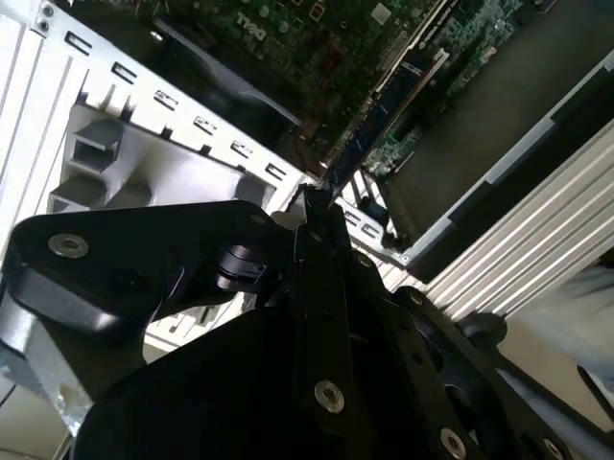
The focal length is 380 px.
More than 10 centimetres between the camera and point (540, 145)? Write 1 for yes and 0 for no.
1

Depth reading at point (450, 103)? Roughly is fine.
34 centimetres

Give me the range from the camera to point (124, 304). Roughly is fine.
7 centimetres

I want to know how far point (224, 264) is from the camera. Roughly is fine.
10 centimetres

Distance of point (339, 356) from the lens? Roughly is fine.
7 centimetres

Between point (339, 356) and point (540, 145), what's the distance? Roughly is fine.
20 centimetres

